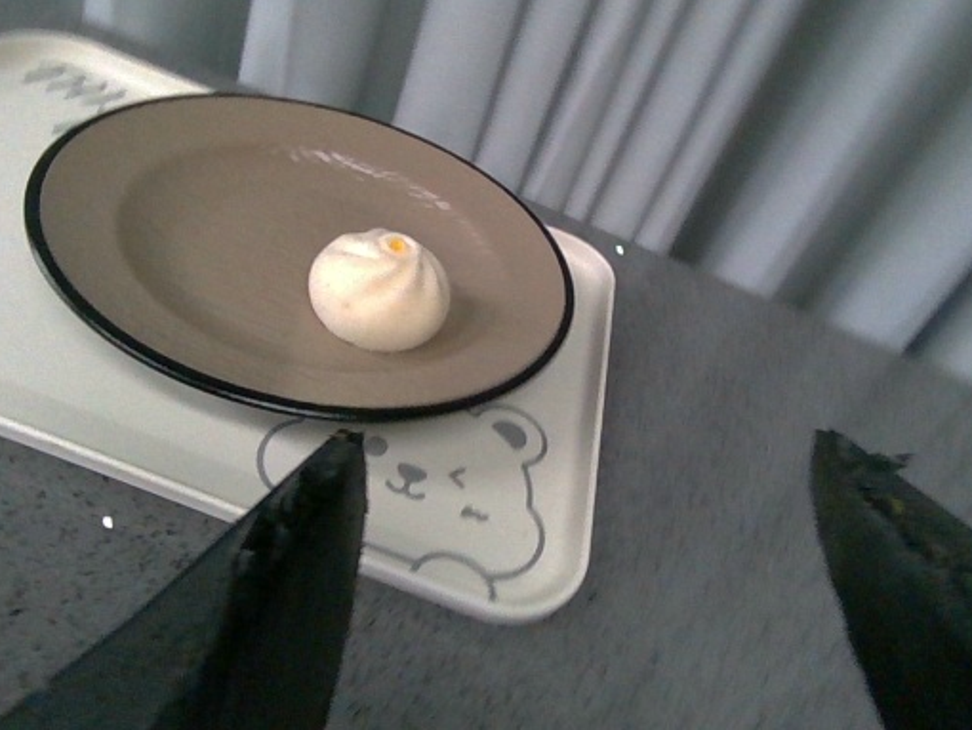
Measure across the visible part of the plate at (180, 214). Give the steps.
Physical span ≈ 23.1 cm
Edges: (24, 195), (569, 320)
Span in the image = sqrt((569 - 24)^2 + (320 - 195)^2) = 559 px
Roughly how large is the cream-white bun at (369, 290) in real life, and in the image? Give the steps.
Physical span ≈ 6.1 cm
Edges: (309, 290), (448, 290)
Span in the image = 448 - 309 = 139 px
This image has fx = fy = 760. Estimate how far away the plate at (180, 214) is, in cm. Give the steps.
Distance = focal length * physical span / span in the image = 760 * 23.1 / 559 = 31.4 cm
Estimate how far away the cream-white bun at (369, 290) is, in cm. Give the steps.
Distance = focal length * physical span / span in the image = 760 * 6.1 / 139 = 33.4 cm
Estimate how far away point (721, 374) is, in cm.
45.8
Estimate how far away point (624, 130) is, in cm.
49.4
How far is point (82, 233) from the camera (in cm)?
29.4
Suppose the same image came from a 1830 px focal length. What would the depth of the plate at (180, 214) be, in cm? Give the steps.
Distance = focal length * physical span / span in the image = 1830 * 23.1 / 559 = 75.6 cm
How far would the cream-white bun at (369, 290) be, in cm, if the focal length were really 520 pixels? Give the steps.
Distance = focal length * physical span / span in the image = 520 * 6.1 / 139 = 22.8 cm
